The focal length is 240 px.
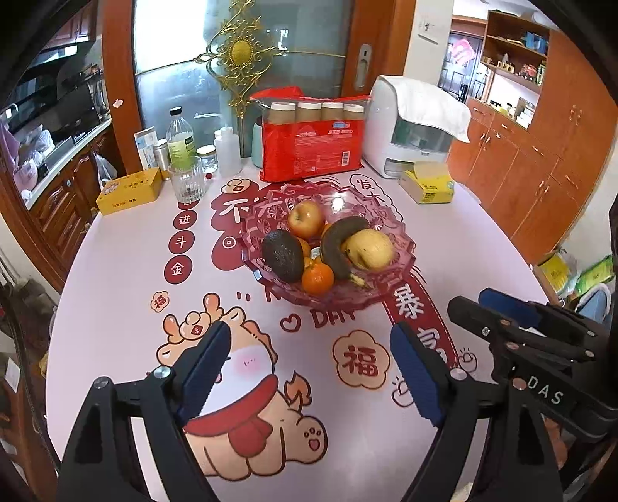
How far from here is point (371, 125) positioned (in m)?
0.571

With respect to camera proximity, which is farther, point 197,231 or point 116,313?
point 197,231

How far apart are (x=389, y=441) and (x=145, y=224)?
1.973 ft

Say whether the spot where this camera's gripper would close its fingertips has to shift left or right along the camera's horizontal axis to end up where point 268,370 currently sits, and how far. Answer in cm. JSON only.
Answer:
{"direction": "left", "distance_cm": 5.0}

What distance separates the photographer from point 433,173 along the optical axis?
55.1 centimetres

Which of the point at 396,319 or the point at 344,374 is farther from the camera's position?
the point at 396,319

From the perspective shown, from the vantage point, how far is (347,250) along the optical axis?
0.359 m

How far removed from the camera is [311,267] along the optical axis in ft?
1.064

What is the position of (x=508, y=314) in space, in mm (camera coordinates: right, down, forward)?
(151, 39, 127)

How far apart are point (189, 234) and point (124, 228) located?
191 mm

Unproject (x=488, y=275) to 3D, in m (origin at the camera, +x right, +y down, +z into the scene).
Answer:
(0.414, 0.031, 0.428)

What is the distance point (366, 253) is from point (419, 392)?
0.267 meters

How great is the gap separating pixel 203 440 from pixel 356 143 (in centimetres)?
69.5

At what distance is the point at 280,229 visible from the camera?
33.8 centimetres

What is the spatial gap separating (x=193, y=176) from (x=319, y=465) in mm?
564

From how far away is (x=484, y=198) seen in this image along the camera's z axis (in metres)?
1.628

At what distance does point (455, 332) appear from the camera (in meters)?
0.336

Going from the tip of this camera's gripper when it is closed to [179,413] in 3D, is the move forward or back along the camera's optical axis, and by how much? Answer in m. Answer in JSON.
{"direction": "back", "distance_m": 0.071}

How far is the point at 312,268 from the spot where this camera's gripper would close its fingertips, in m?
0.193

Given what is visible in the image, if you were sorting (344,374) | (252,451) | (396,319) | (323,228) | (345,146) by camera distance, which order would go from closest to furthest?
(252,451) → (344,374) → (396,319) → (323,228) → (345,146)

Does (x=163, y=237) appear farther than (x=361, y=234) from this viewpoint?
Yes

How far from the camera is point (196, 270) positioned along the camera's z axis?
375 millimetres

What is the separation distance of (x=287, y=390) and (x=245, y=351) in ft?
0.252

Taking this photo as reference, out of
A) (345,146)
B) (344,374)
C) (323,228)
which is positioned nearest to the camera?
(344,374)

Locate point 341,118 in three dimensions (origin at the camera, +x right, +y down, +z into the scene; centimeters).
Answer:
(8.5, -35.7, 51.2)

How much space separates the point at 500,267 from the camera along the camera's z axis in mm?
451

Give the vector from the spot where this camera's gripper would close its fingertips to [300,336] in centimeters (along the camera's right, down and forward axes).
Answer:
(-1.0, 6.9, 19.0)
